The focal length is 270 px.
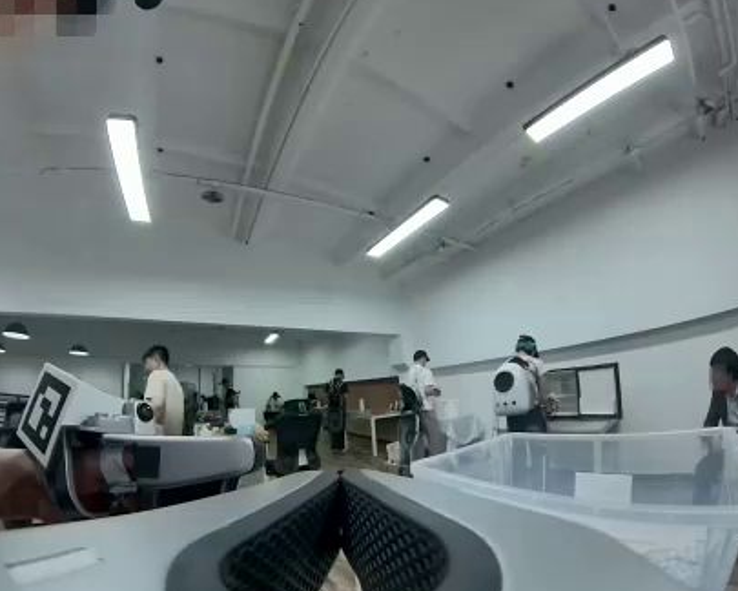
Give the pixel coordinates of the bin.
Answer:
[616,489]

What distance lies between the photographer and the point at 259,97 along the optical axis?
6.511 feet

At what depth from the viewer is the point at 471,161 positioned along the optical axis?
2444 millimetres

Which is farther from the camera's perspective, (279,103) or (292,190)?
(292,190)

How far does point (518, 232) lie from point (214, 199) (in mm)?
3437

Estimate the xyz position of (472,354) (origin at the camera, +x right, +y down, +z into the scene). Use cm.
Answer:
(149.6, 82.1, 377.5)

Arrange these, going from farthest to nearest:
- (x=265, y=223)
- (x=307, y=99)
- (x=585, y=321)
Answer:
(x=265, y=223) → (x=585, y=321) → (x=307, y=99)

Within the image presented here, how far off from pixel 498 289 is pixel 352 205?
86.11 inches

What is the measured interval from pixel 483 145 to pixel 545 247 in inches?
58.25

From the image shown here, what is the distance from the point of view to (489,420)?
11.273 ft

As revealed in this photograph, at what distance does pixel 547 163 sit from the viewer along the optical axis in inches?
102.42

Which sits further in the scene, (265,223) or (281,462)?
(265,223)

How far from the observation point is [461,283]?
13.330 feet

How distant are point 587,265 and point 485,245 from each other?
141.0cm

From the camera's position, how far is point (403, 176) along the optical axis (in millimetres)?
3035

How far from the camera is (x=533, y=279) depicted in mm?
3139

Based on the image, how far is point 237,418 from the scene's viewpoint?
2.978 metres

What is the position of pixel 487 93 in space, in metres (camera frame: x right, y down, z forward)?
(1.018, -1.718, 2.040)
